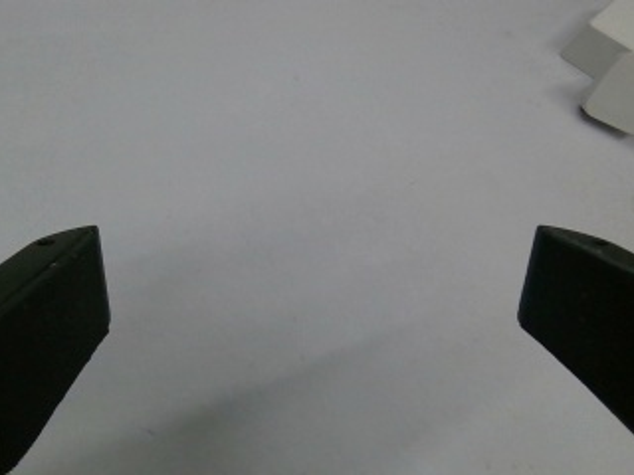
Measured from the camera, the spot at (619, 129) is 26.1 cm away.
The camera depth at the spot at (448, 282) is 17.3 cm.
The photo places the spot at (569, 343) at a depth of 8.7 cm.
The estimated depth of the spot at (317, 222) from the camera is 17.3 cm.
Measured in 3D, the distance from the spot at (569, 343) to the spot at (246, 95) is 16.5 cm.
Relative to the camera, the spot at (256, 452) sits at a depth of 12.5 cm.
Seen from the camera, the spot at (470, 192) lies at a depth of 20.2 cm.
